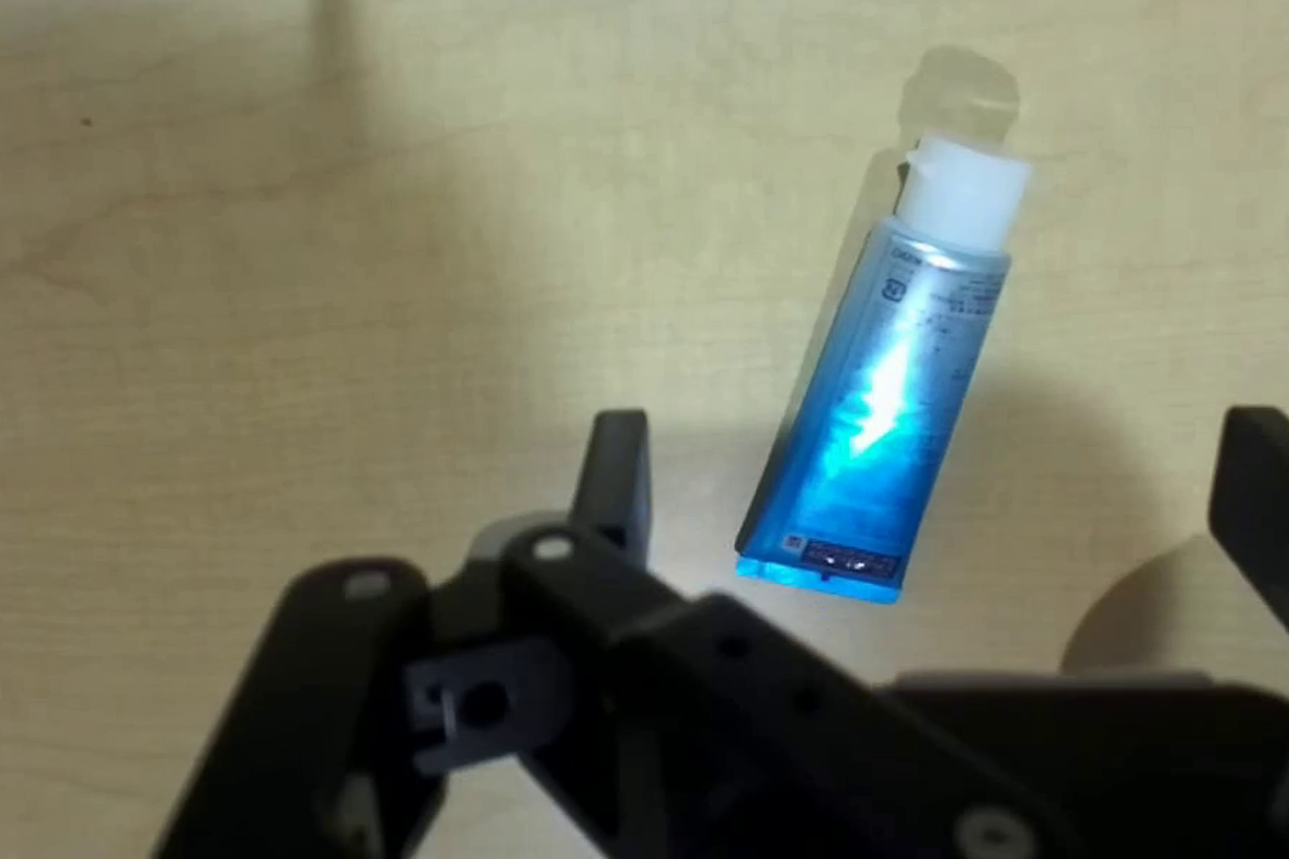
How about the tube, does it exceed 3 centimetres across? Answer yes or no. Yes
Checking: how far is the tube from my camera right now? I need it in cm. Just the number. 31.6
